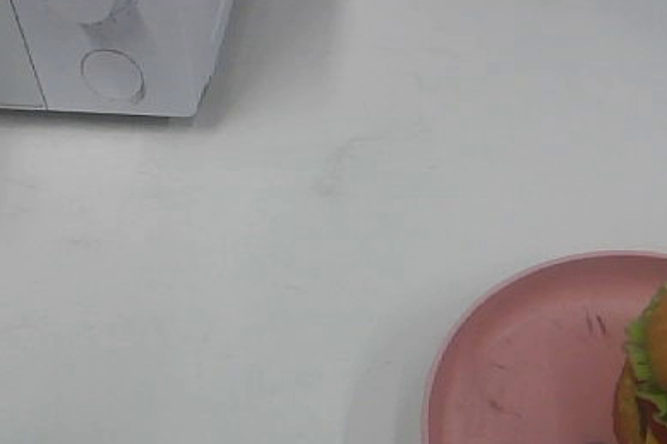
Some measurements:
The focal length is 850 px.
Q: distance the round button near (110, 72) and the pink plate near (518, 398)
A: 29.4 cm.
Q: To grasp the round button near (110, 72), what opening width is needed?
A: 3.5 cm.
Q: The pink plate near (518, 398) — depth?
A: 40.1 cm.
